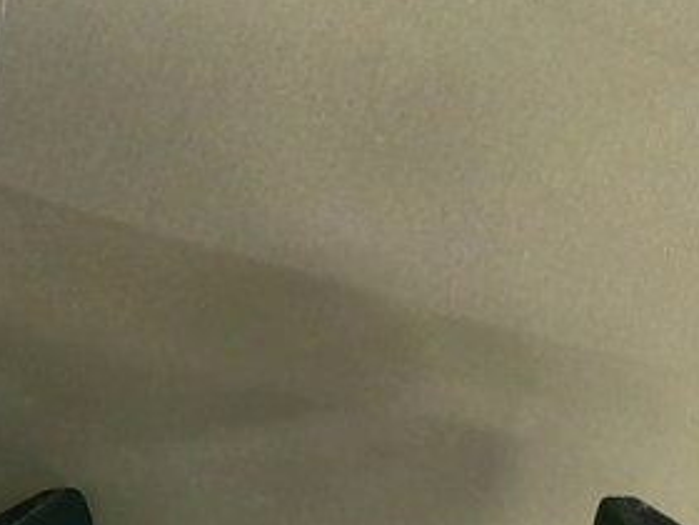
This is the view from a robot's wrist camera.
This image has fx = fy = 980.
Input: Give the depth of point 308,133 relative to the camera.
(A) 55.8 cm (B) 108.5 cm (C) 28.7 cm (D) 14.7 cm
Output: D
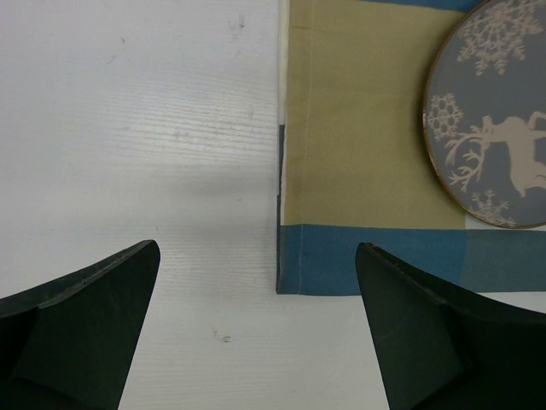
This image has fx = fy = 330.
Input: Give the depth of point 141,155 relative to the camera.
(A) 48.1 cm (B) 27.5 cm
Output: B
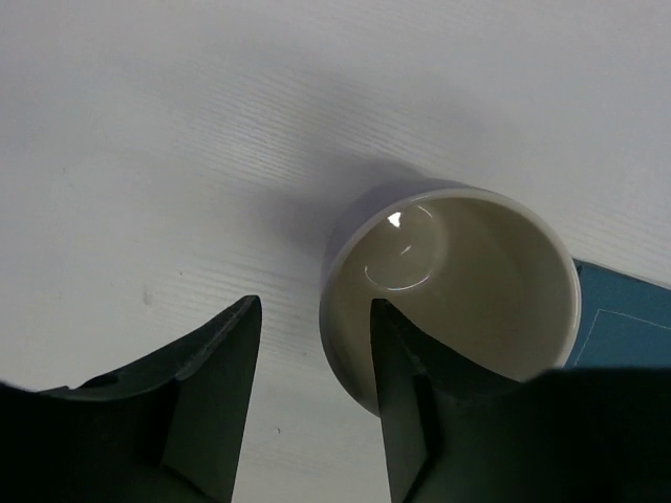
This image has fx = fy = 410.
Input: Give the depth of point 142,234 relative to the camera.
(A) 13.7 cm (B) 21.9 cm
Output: B
